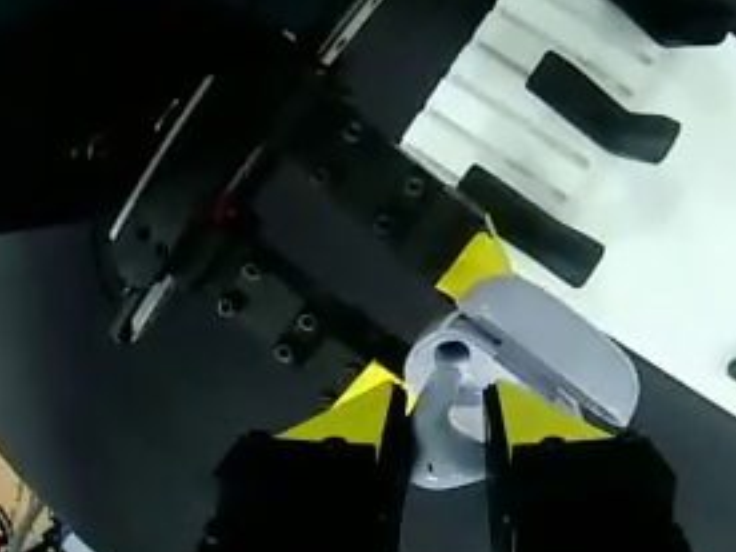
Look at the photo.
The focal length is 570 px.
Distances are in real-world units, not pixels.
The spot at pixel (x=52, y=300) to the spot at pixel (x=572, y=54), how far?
The distance separating the spot at pixel (x=52, y=300) and the spot at pixel (x=572, y=54) is roughly 32.9 centimetres.

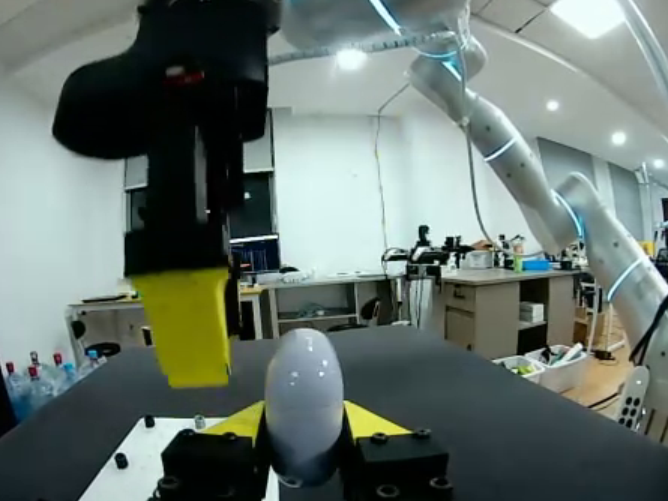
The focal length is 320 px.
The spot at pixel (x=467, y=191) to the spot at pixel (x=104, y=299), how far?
The distance separating the spot at pixel (x=467, y=191) and the spot at pixel (x=104, y=299) is roughly 348.6 centimetres.

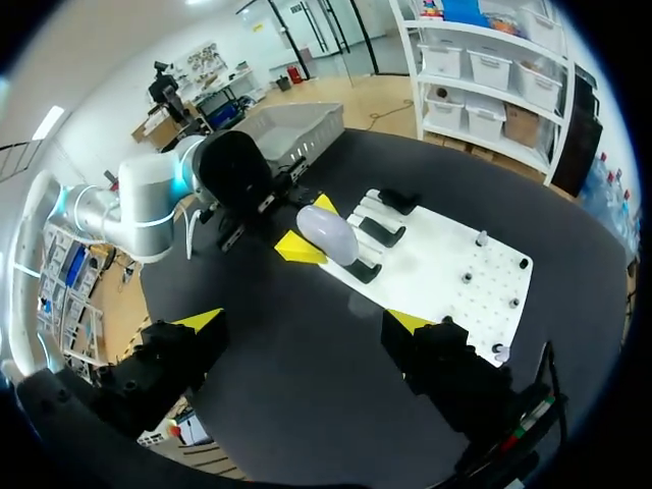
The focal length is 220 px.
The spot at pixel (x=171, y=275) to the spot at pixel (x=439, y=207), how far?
The distance separating the spot at pixel (x=171, y=275) and the spot at pixel (x=439, y=207) is roughly 56.2 centimetres.

